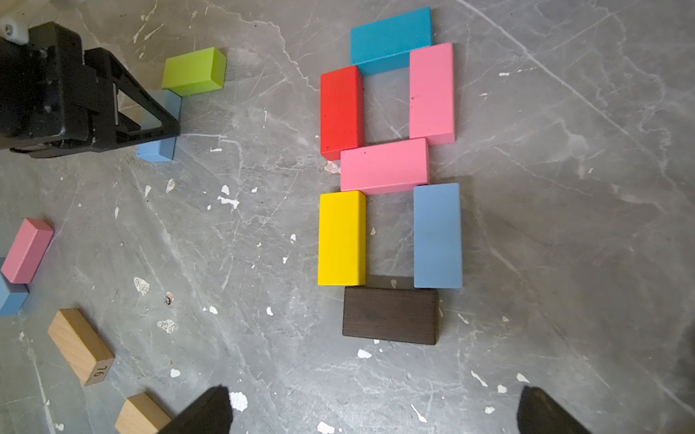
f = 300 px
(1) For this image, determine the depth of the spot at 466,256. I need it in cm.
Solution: 18.4 cm
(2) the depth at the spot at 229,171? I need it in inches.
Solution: 10.6 in
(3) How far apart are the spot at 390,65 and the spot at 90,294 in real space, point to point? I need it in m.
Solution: 0.338 m
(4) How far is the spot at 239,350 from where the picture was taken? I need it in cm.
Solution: 23.2 cm
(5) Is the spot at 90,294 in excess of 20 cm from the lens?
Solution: Yep
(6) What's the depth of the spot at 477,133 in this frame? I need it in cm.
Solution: 19.6 cm
